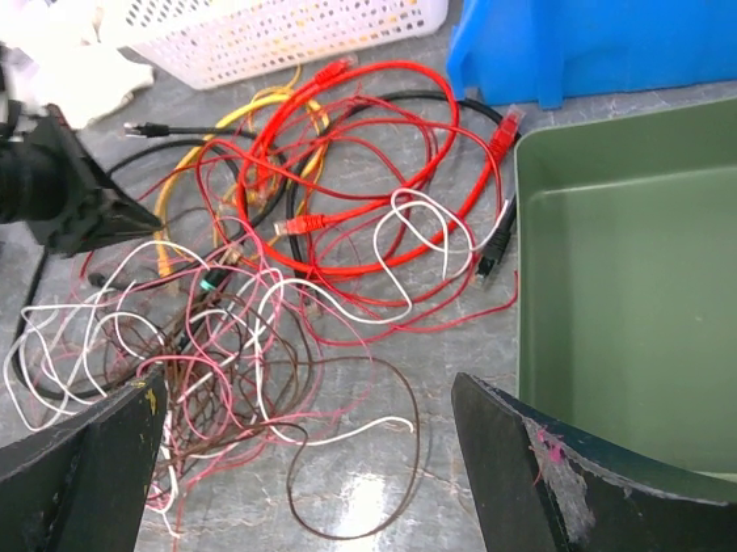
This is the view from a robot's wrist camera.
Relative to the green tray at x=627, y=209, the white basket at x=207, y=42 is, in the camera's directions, 29 centimetres to the left, 18 centimetres up and 15 centimetres forward.
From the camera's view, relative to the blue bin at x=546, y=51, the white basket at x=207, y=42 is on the left.
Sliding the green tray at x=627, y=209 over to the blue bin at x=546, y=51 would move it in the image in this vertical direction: up.
